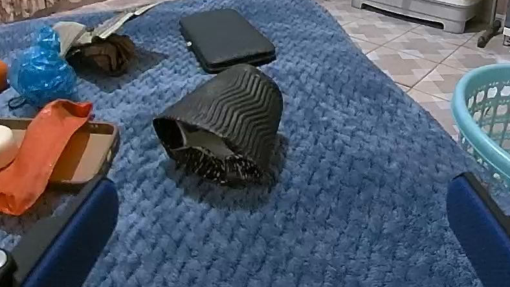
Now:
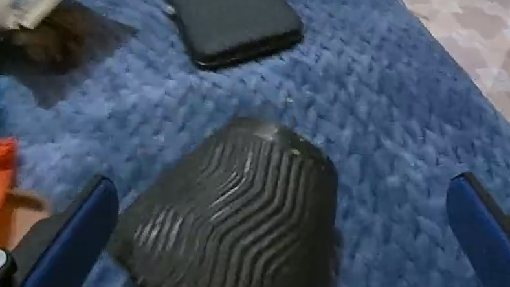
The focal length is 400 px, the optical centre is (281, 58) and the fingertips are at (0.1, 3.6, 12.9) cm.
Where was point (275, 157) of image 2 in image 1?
[252, 78]
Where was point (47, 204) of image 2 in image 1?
[115, 127]
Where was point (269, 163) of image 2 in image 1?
[249, 80]
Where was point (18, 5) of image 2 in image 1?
[90, 29]
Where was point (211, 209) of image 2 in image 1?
[218, 94]
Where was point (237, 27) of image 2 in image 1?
[233, 50]
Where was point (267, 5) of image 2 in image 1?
[253, 39]
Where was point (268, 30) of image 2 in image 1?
[252, 51]
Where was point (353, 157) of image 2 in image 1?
[300, 110]
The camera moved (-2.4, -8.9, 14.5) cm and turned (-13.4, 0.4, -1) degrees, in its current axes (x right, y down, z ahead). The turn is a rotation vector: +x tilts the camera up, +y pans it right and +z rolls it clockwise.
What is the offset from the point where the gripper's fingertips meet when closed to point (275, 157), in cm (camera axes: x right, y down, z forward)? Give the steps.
Same point in image 1: (252, 78)
Lens distortion: small
With the camera's turn undone = (252, 78) rotated by (13.4, -0.4, 1) degrees = (249, -17)
Parallax in y = -17 - 157 = -174 px
Pixels from centre = -17 - 58 = -75 px
Depth = (focal length * move down - pixels from centre * move ahead) / parallax = (400 * (-8.9) - (-75) * 14.5) / (-174) = (-3560 - (-1087.5)) / (-174) = -2472.5 / (-174) = 14.2 cm
Right of the camera = (x - centre x) * depth / focal length = (275 - 281) * 14.2 / 400 = -0.2 cm
Down from the camera = (y - centre y) * depth / focal length = (157 - 58) * 14.2 / 400 = 3.5 cm
From the fingertips = (right, down, depth) - fingertips = (-0.2, 3.5, 14.2) - (0.1, 3.6, 12.9) = (-0.3, -0.1, 1.3) cm
Between the fingers? maybe
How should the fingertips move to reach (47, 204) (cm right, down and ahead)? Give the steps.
Same point in image 1: (115, 127)
Lens distortion: too large to triangulate
Depth: about 16.2 cm
Right of the camera: about -11.4 cm
Down from the camera: about 7.2 cm
From the fingertips = (right, down, depth) - fingertips = (-11.4, 7.2, 16.2) - (0.1, 3.6, 12.9) = (-11.5, 3.6, 3.3) cm
Between the fingers? no
